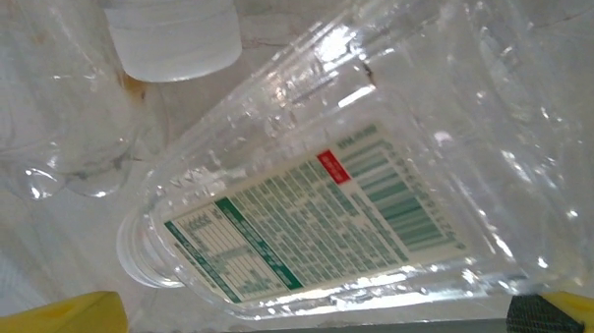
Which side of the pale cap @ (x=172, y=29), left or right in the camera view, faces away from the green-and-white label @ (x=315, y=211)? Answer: left
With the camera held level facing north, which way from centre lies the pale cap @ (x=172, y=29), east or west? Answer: west
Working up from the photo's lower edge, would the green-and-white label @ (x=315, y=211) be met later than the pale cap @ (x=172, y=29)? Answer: no
